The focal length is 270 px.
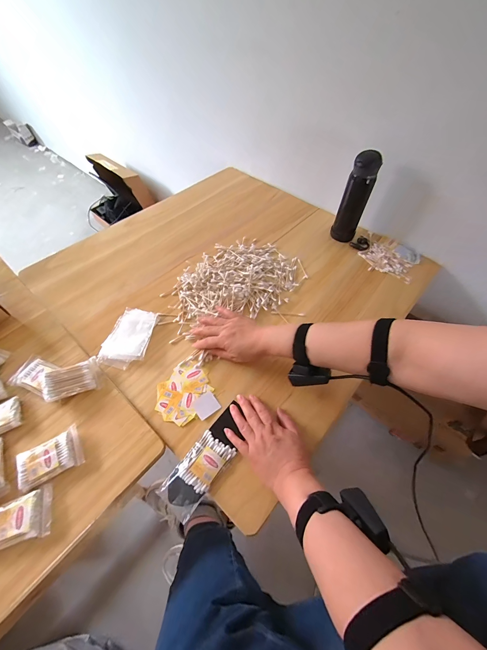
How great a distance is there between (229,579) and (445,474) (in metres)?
0.89

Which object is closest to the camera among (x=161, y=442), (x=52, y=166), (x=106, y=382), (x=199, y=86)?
(x=161, y=442)

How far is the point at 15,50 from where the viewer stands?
1380mm

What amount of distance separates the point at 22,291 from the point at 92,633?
2.840 feet

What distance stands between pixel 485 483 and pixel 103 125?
8.016 ft

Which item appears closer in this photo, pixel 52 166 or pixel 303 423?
pixel 303 423

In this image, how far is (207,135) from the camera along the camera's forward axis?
1.19 metres

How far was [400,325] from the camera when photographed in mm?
352

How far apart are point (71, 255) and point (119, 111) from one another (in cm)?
124.5

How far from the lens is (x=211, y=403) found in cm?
49.4

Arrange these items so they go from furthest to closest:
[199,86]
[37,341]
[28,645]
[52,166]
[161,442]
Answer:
[52,166], [199,86], [28,645], [37,341], [161,442]

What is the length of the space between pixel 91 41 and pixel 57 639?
204.4 cm

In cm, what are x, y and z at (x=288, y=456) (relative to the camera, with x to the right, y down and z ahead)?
(6.8, 20.0, 40.9)

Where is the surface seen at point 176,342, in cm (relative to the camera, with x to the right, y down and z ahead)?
(-14.2, 3.7, 57.2)

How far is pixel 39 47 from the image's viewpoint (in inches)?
51.72

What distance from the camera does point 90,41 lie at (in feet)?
3.79

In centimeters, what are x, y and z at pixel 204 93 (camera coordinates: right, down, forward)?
(-15.1, -90.0, 104.8)

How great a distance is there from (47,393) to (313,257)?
0.68 m

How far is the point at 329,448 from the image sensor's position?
0.96m

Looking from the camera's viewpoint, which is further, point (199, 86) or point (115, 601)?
point (199, 86)

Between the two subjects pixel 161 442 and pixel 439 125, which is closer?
pixel 161 442

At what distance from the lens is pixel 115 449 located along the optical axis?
0.44 meters

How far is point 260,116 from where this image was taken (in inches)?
34.20
